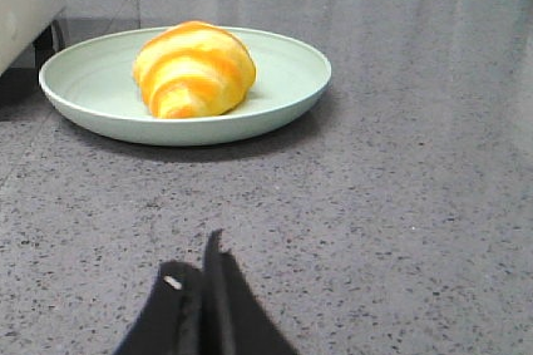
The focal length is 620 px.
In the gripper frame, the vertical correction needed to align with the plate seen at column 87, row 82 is 50 millimetres down.
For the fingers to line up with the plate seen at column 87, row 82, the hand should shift 79 millimetres left.
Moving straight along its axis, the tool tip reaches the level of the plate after 338 millimetres.
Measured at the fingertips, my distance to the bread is 276 millimetres.
